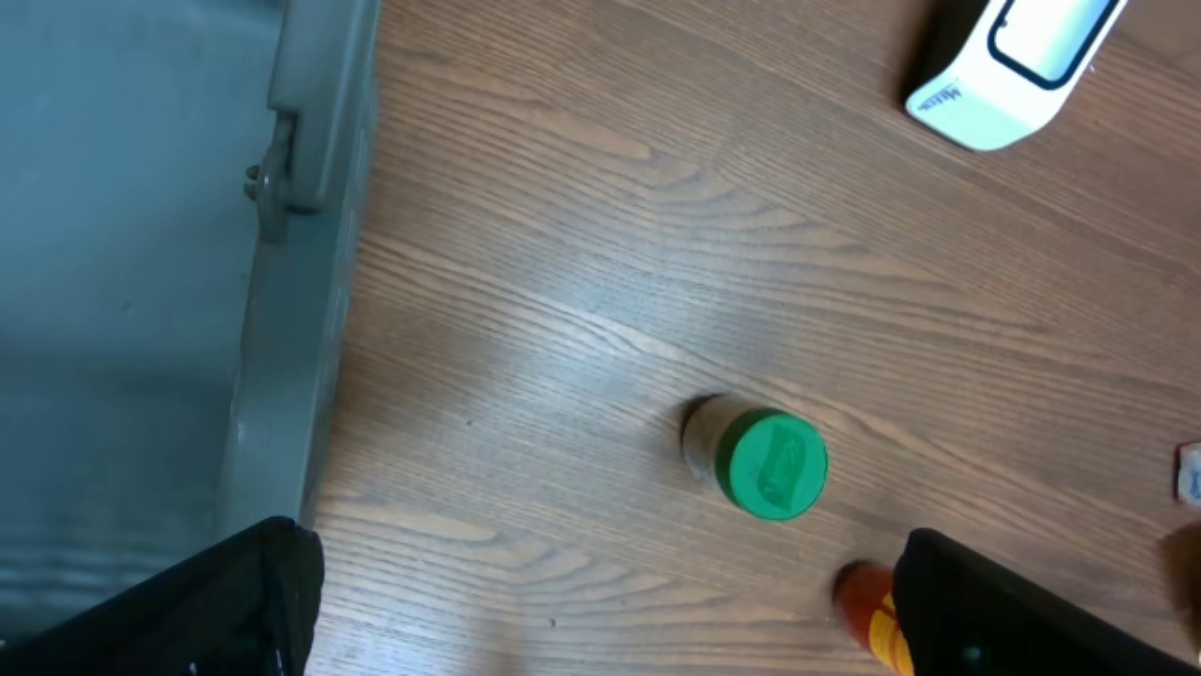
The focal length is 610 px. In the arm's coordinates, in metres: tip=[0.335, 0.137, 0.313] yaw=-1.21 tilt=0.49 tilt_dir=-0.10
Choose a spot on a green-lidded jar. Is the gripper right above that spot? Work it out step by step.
Green-lidded jar: pixel (757, 457)
Spot straight below the gripper: (491, 377)
Offset right in the image ≈ 0.151 m
Offset up in the image ≈ -0.042 m
Image right, in the arm's axes = (cos(yaw), sin(yaw)) = (cos(-1.21), sin(-1.21)) = (0.353, -0.936)
Image up, in the arm's axes = (-sin(yaw), cos(yaw)) = (0.936, 0.353)
Move = offset right × image right + offset up × image up = 0.151 × (0.353, -0.936) + (-0.042) × (0.936, 0.353) = (0.014, -0.156) m
New position = tip + move = (0.335, 0.137) + (0.014, -0.156) = (0.349, -0.019) m
Distance to move = √(0.014² + (-0.156)²) = 0.157 m
Lined up (within 0.02 m)? 0.157 ≥ 0.02, so no
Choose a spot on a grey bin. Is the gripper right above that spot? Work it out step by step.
Grey bin: pixel (177, 280)
Spot straight below the gripper: (491, 377)
Offset right in the image ≈ -0.185 m
Offset up in the image ≈ 0.060 m
Image right, in the arm's axes = (cos(yaw), sin(yaw)) = (cos(-1.21), sin(-1.21)) = (0.353, -0.936)
Image up, in the arm's axes = (-sin(yaw), cos(yaw)) = (0.936, 0.353)
Move = offset right × image right + offset up × image up = -0.185 × (0.353, -0.936) + 0.060 × (0.936, 0.353) = (-0.009, 0.194) m
New position = tip + move = (0.335, 0.137) + (-0.009, 0.194) = (0.326, 0.331) m
Distance to move = √((-0.009)² + 0.194²) = 0.194 m
Lined up (within 0.02 m)? 0.194 ≥ 0.02, so no
